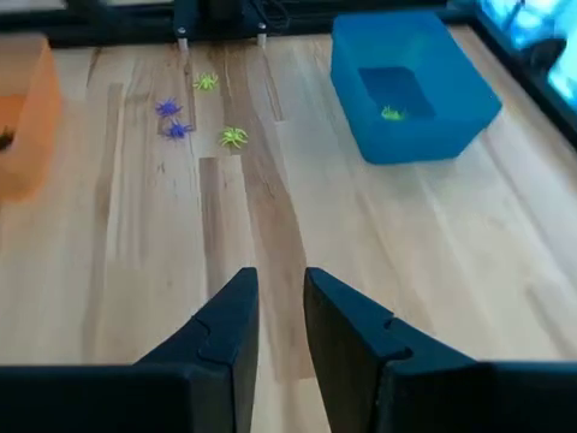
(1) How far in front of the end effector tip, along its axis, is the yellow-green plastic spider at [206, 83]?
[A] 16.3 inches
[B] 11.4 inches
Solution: A
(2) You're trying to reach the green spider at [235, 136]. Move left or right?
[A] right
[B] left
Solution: B
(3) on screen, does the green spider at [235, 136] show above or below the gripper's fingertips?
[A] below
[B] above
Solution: B
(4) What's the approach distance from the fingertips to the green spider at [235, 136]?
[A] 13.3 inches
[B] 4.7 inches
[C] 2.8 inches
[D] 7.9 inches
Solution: A
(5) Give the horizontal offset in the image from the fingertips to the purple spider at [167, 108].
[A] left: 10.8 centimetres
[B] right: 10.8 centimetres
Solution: A
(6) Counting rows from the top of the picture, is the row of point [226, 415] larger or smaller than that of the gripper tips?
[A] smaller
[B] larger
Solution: B
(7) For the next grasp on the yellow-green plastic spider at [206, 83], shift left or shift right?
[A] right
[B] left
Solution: B
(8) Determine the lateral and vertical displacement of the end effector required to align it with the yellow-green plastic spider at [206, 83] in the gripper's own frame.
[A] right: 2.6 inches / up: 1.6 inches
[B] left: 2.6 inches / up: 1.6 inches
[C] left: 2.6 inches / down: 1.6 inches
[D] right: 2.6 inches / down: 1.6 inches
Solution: B
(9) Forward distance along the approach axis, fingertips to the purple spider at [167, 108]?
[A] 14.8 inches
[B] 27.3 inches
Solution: A
